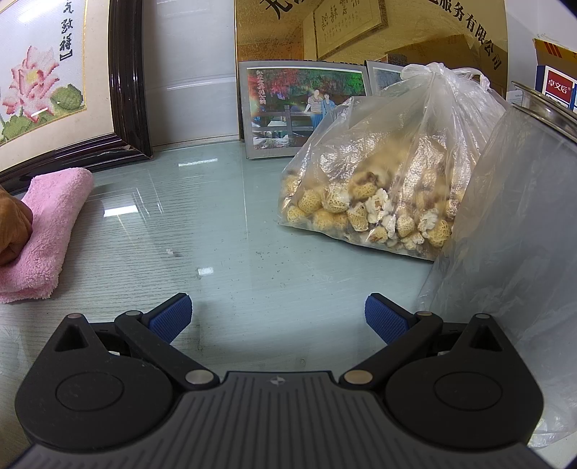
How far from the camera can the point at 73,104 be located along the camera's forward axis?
0.871 feet

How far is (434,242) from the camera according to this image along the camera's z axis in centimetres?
15.3

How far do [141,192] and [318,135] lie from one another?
7.69 inches

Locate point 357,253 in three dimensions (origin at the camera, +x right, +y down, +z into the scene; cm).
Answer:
(5.7, 1.2, 18.9)

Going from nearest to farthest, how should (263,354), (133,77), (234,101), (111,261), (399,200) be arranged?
(263,354)
(399,200)
(111,261)
(133,77)
(234,101)

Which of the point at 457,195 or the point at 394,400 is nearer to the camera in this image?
the point at 394,400

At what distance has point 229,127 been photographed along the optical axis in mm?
390

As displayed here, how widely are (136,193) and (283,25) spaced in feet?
0.958

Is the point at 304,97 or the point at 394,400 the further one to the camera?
the point at 304,97

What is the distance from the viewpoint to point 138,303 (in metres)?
0.152

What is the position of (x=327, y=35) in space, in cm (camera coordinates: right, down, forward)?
(6.8, -28.4, 29.6)

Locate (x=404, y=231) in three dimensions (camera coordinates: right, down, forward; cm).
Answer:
(7.9, -0.4, 15.7)

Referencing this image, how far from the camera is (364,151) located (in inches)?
6.63

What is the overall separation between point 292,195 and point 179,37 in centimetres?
32.4

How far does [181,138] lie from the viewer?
0.383m

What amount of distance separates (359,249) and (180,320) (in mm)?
135

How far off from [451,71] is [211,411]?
269 mm

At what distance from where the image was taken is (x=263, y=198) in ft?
0.809

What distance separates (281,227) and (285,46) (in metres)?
0.269

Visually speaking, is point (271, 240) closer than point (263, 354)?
No

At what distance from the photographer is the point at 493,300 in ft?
0.255

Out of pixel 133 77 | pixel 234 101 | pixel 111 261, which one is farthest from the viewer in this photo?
pixel 234 101

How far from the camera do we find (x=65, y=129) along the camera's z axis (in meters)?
0.279
